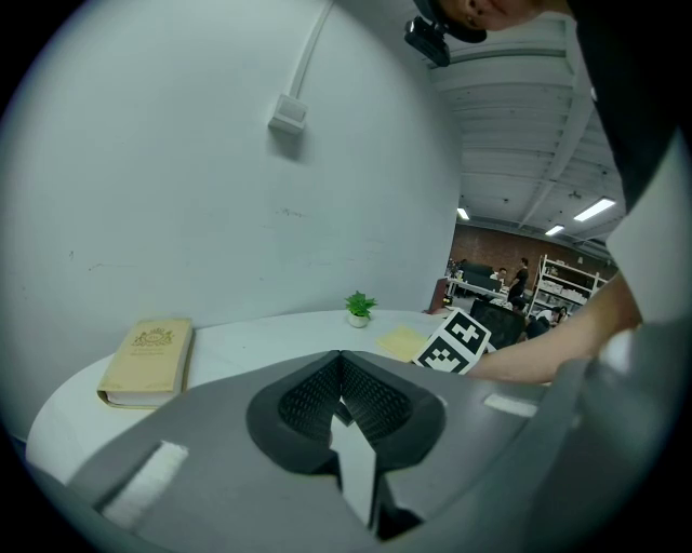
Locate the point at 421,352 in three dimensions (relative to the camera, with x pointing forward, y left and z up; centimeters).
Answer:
(20.1, -11.0, -11.0)

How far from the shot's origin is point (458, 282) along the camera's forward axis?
10.018 ft

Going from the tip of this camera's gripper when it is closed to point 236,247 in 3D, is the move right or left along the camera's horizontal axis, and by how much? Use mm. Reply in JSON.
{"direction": "left", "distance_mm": 272}

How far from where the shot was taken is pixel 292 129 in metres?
0.332

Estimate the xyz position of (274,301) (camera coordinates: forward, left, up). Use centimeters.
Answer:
(47.3, 20.7, -8.5)

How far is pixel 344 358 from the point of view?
0.098 metres

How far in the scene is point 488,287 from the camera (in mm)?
2722

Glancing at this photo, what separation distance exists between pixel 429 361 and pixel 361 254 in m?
0.531

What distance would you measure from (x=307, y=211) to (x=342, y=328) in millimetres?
372

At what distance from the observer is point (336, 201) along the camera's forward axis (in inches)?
20.66

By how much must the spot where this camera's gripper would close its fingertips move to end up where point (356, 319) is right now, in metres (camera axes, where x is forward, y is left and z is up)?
(0.365, -0.034, -0.081)

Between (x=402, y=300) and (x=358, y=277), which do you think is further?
(x=402, y=300)

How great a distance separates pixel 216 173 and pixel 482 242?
589.6 centimetres

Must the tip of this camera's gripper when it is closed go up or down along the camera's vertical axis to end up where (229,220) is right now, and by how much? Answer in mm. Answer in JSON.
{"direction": "up", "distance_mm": 181}

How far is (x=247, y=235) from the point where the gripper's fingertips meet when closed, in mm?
392

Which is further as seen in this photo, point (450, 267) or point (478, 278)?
point (450, 267)

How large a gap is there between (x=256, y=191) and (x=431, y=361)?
0.495 metres

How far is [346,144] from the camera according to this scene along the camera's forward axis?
0.475 meters

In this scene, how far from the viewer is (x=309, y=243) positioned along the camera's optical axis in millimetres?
503

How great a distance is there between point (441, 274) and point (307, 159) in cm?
183.1

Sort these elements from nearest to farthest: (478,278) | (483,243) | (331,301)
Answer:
(331,301) < (478,278) < (483,243)

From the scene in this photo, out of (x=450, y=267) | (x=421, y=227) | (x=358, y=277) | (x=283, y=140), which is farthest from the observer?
(x=450, y=267)

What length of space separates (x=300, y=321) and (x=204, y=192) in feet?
1.400

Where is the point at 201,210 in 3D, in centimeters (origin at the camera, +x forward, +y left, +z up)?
(28.5, 31.5, 14.4)

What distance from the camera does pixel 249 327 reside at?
1.319ft

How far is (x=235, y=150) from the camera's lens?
0.287 meters

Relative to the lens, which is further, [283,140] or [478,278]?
[478,278]
